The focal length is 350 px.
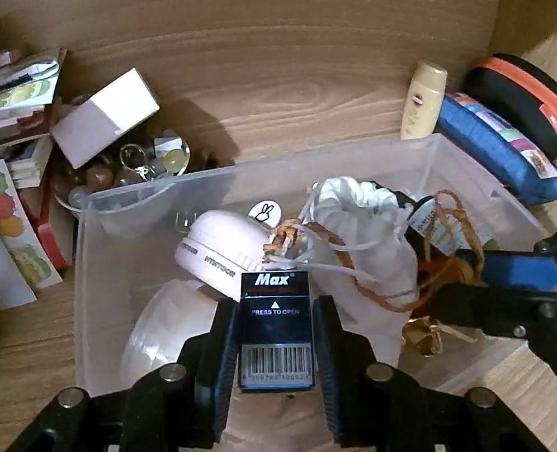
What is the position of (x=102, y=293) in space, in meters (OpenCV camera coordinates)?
(-0.087, 0.034, 0.151)

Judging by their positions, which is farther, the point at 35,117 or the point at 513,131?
the point at 513,131

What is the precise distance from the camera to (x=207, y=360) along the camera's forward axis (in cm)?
8.5

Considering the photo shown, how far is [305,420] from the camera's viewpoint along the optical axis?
6.41 inches

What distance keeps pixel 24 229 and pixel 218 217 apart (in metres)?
0.130

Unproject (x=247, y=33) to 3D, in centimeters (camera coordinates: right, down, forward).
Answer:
(-2.6, -16.4, 26.0)

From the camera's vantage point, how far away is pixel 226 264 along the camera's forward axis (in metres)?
0.152

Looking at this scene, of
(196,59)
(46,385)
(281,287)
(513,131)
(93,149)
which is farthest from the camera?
(513,131)

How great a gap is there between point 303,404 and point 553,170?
342mm

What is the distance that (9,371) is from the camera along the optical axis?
15.7 cm

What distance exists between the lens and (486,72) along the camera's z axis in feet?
1.061

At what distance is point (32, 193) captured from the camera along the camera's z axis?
0.170 metres

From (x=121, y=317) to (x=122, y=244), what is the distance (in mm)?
61

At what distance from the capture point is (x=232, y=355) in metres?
0.100

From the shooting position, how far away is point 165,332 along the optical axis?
0.421ft

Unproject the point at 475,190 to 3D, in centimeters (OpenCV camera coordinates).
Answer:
(14.2, -2.5, 21.8)

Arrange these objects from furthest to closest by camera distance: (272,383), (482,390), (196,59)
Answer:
(196,59), (272,383), (482,390)

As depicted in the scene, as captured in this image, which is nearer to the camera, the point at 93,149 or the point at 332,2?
the point at 93,149

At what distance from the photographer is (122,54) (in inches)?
9.01

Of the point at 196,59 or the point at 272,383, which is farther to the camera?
the point at 196,59

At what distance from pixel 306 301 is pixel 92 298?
0.095 meters

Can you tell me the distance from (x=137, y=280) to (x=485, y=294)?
206 mm

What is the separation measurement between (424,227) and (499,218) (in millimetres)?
79
